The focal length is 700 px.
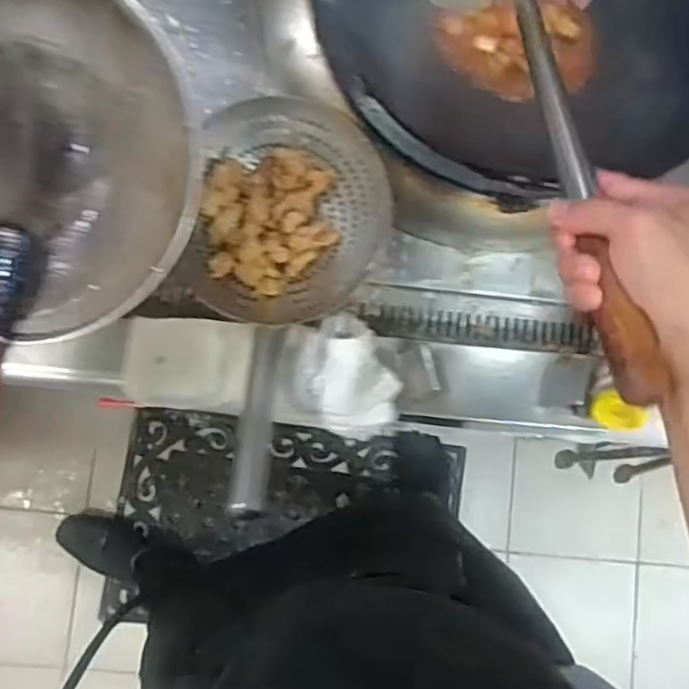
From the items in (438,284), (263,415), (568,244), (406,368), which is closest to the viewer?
(568,244)

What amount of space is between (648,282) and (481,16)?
1.797 ft

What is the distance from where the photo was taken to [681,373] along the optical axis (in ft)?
1.250

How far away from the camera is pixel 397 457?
153.1 centimetres

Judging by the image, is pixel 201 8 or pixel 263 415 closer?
pixel 263 415

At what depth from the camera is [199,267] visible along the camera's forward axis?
753mm

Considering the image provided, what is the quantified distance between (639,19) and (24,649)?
5.113 ft

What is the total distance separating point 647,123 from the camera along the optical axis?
0.693 meters

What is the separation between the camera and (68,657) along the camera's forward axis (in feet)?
4.808

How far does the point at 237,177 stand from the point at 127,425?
0.881 metres

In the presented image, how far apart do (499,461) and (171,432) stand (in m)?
0.732

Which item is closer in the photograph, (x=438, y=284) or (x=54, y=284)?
(x=54, y=284)

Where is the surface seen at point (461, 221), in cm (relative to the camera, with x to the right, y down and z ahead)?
(13.0, -13.6, 77.0)

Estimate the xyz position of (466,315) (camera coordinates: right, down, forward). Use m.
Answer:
(0.148, -0.036, 0.845)

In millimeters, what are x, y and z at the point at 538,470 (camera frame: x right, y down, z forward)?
(433, 281, 1552)

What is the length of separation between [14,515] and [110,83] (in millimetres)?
1197

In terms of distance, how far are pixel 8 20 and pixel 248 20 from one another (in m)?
0.331

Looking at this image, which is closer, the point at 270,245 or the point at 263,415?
the point at 263,415

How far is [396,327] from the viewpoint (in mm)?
834

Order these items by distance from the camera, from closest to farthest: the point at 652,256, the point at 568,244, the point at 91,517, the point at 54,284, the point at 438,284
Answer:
1. the point at 652,256
2. the point at 568,244
3. the point at 54,284
4. the point at 438,284
5. the point at 91,517

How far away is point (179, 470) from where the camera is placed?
1495 mm

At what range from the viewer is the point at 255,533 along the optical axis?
1492 mm

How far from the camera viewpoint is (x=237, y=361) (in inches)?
28.87
